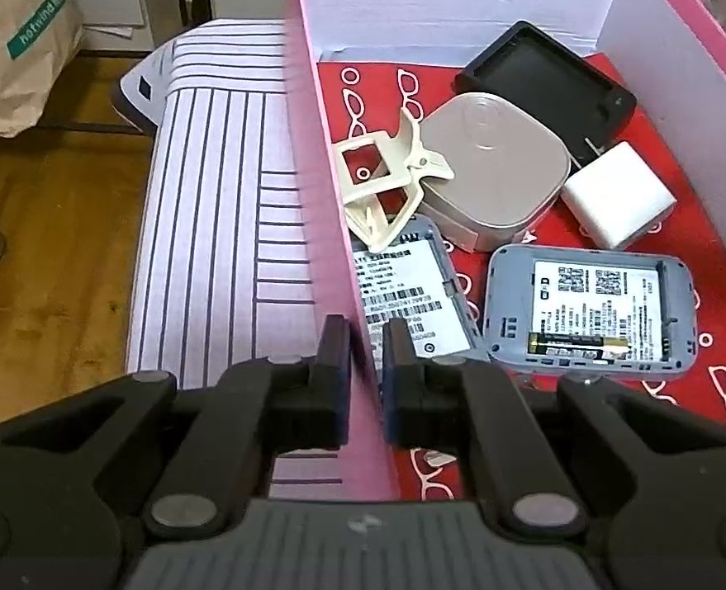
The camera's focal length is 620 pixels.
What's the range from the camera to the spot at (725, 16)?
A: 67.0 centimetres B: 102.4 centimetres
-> B
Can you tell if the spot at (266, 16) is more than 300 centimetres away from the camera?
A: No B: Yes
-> A
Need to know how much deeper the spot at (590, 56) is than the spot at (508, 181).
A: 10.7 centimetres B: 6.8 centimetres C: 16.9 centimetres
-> B
